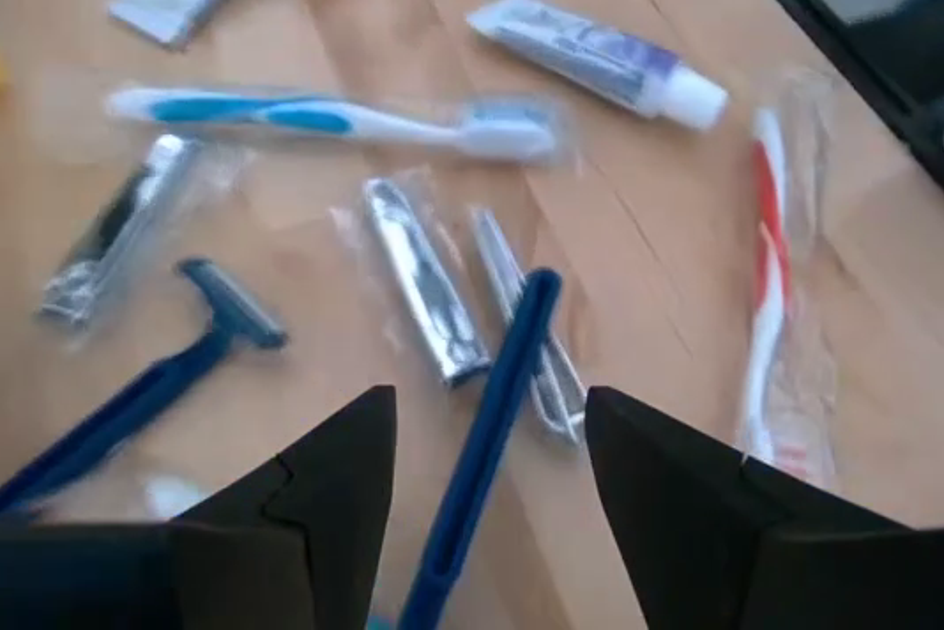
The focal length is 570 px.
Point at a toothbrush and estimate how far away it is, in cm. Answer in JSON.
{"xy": [502, 133], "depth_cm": 19.8}
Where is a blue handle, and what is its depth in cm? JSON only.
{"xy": [511, 376], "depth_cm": 15.1}
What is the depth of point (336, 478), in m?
0.070
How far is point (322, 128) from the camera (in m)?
0.201
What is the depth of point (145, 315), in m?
0.175
